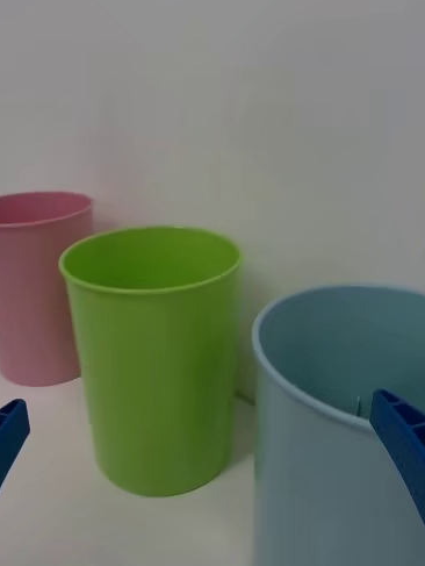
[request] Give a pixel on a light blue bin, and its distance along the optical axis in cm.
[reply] (354, 450), 21.8 centimeters
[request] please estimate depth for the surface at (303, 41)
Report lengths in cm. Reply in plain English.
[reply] Depth: 39.2 centimeters.
